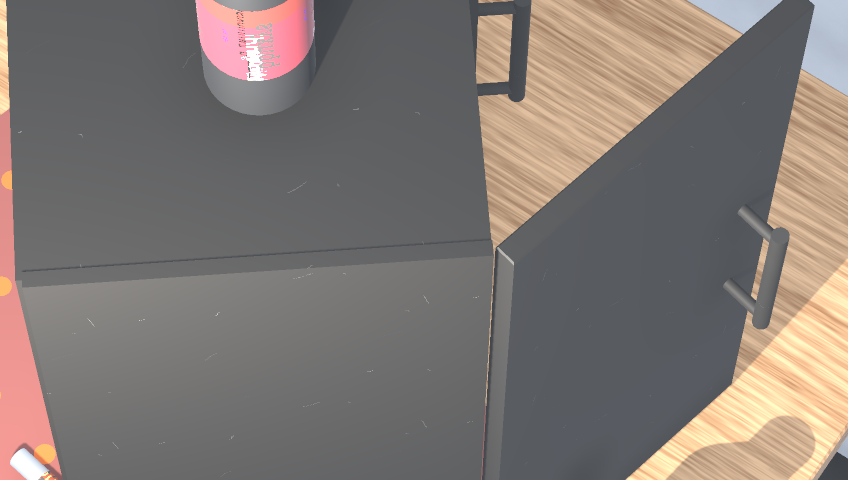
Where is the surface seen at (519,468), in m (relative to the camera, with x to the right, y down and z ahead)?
(0.057, 0.137, 2.155)

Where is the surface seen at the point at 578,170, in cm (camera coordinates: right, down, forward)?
(10.7, -4.8, 247.5)

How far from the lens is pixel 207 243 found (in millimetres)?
1860

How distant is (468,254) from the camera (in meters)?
1.858

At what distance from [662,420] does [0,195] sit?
487 mm

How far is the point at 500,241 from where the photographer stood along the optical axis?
2453 millimetres

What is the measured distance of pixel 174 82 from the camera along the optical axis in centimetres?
189.9

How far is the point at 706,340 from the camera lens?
7.446 feet

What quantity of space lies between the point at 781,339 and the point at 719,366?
0.094 m

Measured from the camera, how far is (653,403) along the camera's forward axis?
2.285 meters

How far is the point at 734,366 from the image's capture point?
2.375m

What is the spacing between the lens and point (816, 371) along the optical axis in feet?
7.919

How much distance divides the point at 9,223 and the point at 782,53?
0.707m

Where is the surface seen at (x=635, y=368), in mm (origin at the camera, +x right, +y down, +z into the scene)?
(129, 78, 2189)

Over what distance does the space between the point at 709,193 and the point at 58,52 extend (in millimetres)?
385

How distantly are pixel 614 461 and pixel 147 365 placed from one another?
461mm

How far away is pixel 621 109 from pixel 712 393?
0.752ft

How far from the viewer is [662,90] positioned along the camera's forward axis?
98.49 inches
